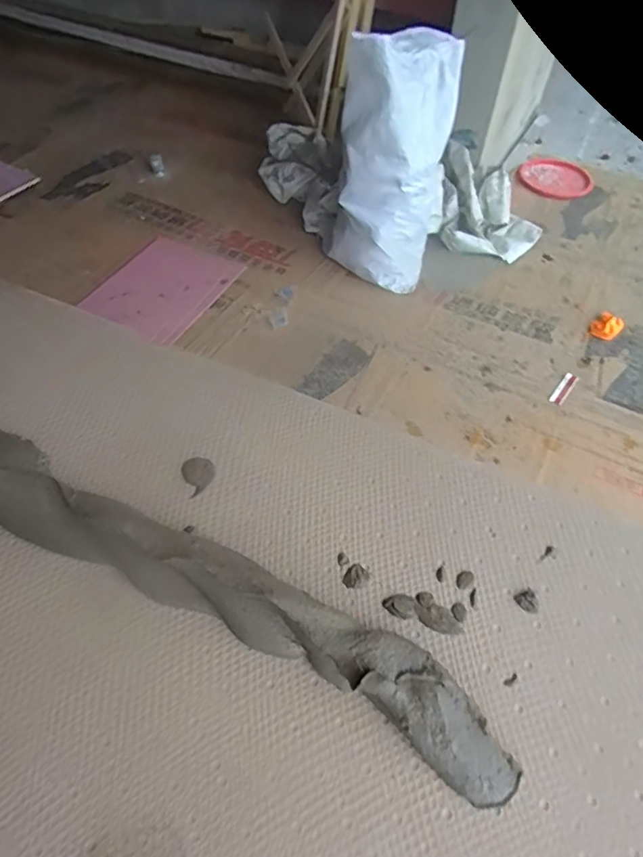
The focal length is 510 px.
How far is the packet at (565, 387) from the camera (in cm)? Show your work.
Endpoints: (571, 373), (552, 403)
Real size ≈ 10.7 cm
Apparent size = √((571 - 552)² + (403 - 373)²) = 36 px
Distance = focal length × real size / apparent size = 510 × 10.7 / 36 = 151.6 cm
